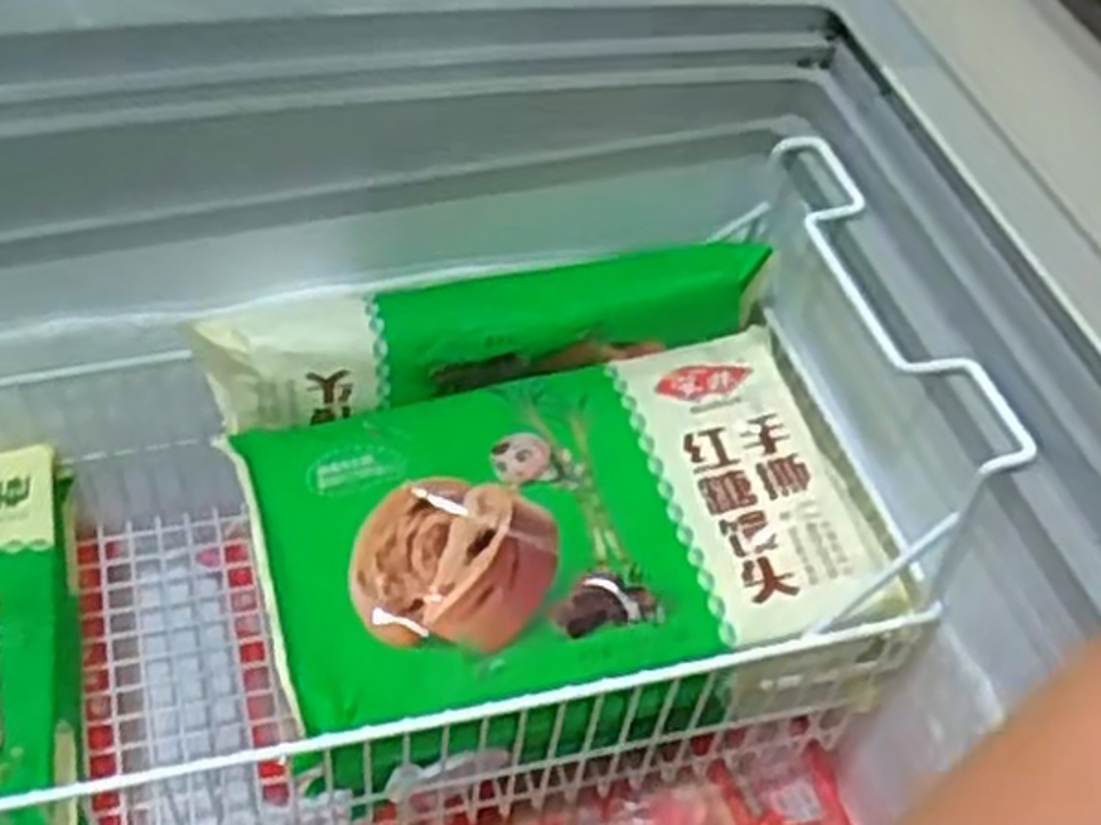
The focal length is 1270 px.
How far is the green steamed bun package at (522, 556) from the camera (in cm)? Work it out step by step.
Edge pixels: (261, 596), (844, 477)
Actual size ≈ 32.3 cm
Size in the image = sqrt((844 - 261)^2 + (596 - 477)^2) = 595 px
Distance from the camera = focal length * actual size / size in the image = 1270 * 32.3 / 595 = 68.9 cm
